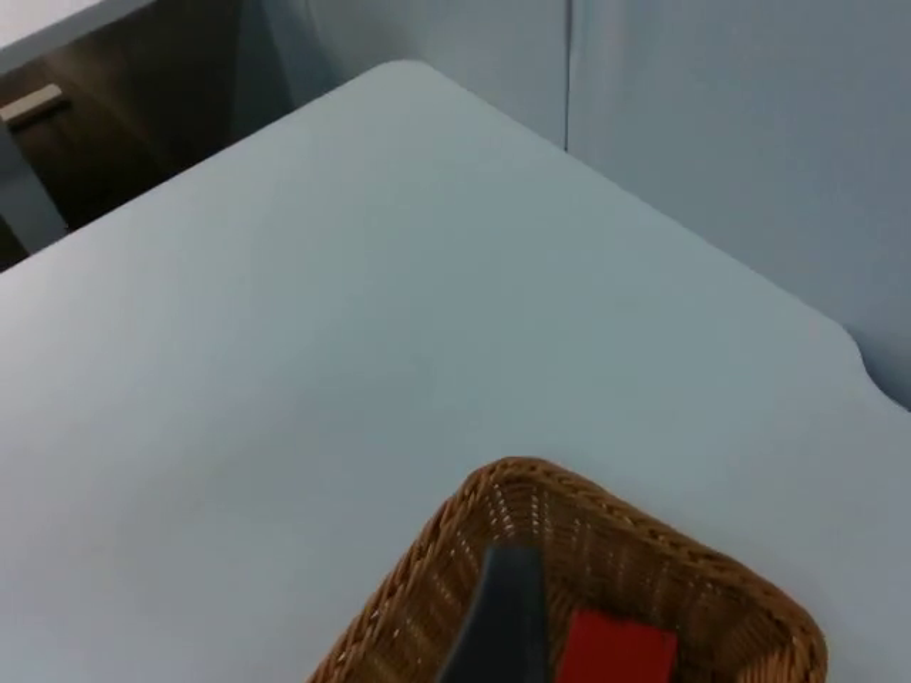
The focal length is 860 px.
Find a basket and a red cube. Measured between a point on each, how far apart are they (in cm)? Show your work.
Basket: at (429, 569), depth: about 44.2 cm
Red cube: at (614, 652), depth: about 41.0 cm
Offset in the image plane: about 9.3 cm
Depth offset = 44.2 - 41.0 = 3.2 cm
Total distance = sqrt(offset in the image plane^2 + depth offset^2) = sqrt(9.3^2 + 3.2^2) = 9.8 cm
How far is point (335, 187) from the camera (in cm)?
72.5
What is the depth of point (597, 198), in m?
0.690
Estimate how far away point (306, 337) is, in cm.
62.6
